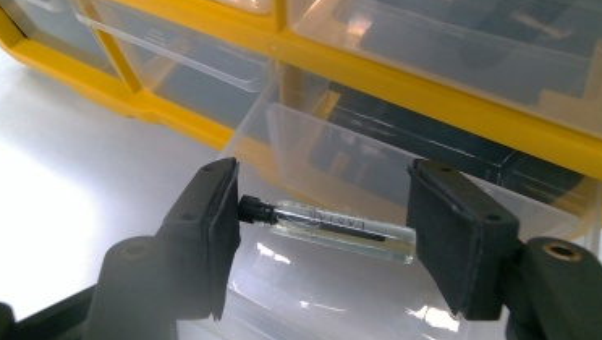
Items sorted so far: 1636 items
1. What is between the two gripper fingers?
It is a small clear tube with a black tip at one end.
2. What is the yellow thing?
It is the frame of a storage unit with clear drawers.
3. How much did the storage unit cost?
I can't tell the storage unit's price from the photo.
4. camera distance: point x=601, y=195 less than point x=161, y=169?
yes
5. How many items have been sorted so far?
So far, 1636 items have been sorted.
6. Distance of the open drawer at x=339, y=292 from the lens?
19.9 cm
